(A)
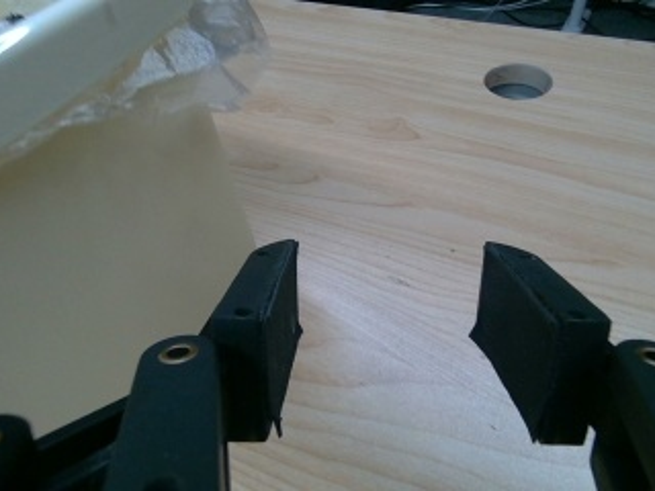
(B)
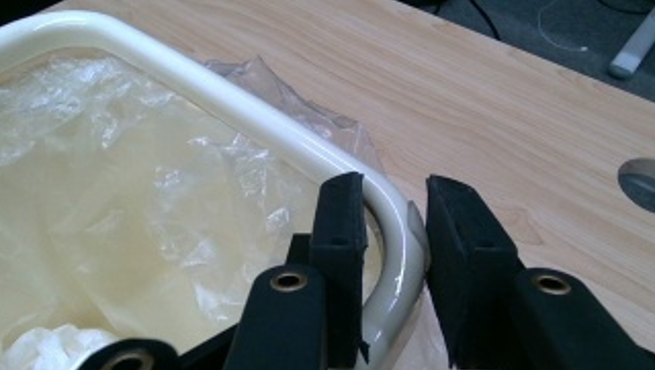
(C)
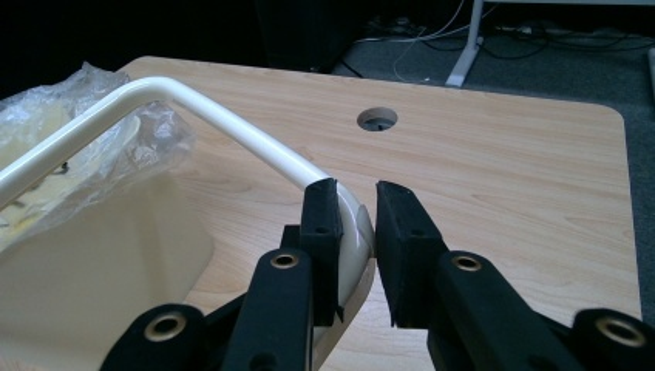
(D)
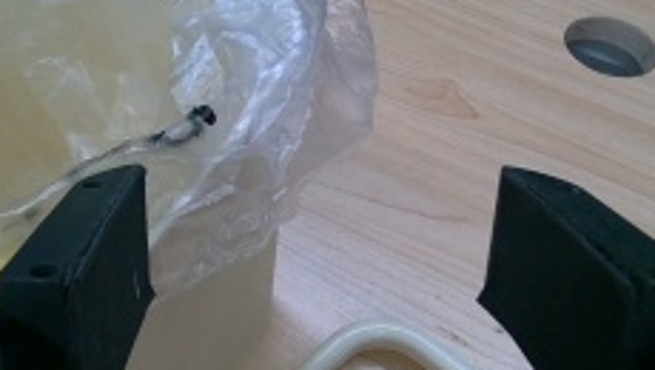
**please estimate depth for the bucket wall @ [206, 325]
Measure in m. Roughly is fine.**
0.19 m

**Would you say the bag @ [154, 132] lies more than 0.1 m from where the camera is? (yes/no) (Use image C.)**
yes

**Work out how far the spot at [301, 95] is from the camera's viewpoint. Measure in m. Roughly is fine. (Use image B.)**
0.36 m

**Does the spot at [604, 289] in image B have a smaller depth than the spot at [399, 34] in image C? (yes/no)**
yes

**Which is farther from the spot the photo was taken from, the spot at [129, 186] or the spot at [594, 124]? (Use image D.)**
the spot at [594, 124]

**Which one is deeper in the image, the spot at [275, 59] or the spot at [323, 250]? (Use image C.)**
the spot at [275, 59]

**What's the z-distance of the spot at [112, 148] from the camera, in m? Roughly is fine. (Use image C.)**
0.21 m

